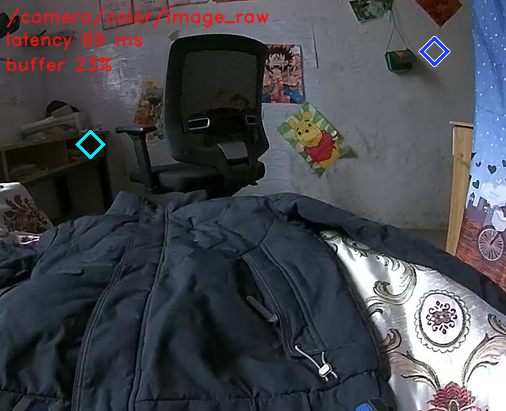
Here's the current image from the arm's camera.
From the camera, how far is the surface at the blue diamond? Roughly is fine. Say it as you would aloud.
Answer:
One hundred ninety-nine centimetres.
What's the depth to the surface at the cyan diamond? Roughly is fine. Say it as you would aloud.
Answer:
One hundred eighty-three centimetres.
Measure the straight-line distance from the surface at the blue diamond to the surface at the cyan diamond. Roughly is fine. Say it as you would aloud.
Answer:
Two hundred fifteen centimetres.
